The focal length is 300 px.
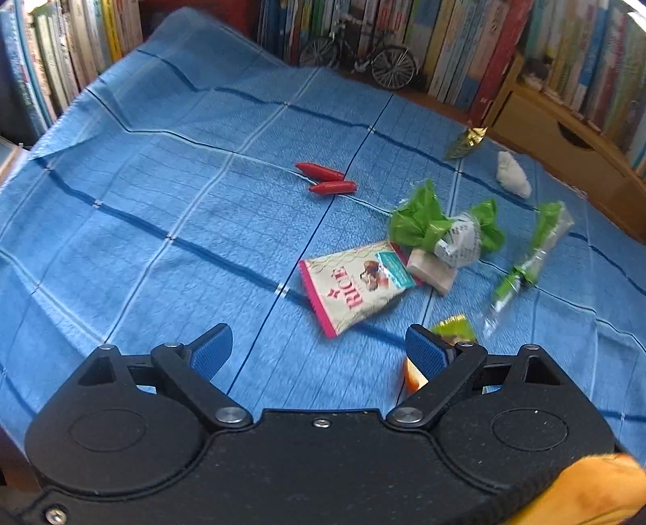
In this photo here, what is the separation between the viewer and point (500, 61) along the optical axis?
27.6cm

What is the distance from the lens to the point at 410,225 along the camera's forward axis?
22.7 cm

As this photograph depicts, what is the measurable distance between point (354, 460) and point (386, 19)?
1.509 feet

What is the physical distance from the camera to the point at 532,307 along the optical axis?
0.229 m

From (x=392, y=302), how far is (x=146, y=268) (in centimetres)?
20.0

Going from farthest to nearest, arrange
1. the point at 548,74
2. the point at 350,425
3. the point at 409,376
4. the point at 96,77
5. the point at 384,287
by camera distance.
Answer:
1. the point at 96,77
2. the point at 548,74
3. the point at 384,287
4. the point at 409,376
5. the point at 350,425

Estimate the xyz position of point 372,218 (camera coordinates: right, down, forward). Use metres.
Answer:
(0.044, -0.032, 0.260)

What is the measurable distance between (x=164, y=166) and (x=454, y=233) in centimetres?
27.7

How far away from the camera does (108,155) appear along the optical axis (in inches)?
10.65

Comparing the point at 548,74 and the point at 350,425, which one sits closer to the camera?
the point at 350,425

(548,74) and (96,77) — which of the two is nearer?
(548,74)

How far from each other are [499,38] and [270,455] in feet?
1.464

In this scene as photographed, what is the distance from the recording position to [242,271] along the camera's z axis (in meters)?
0.227

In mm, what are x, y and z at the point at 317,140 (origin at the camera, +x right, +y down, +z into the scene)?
(-4, -120, 302)

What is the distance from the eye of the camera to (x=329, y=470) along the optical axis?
0.045 m

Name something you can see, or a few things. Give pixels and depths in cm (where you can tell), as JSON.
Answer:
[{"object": "white crumpled tissue", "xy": [513, 173], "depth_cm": 28.8}, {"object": "gold-green foil wrapper", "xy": [464, 141], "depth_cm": 29.2}, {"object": "clear-and-green wrapper", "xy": [529, 258]}, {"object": "blue checked cloth", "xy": [161, 201], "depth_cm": 25.1}, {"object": "pale block", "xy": [432, 270], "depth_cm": 22.6}, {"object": "crumpled green-and-white wrapper", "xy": [439, 230], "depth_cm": 21.3}]

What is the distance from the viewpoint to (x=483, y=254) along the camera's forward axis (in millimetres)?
255

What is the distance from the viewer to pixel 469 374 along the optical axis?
2.96 inches
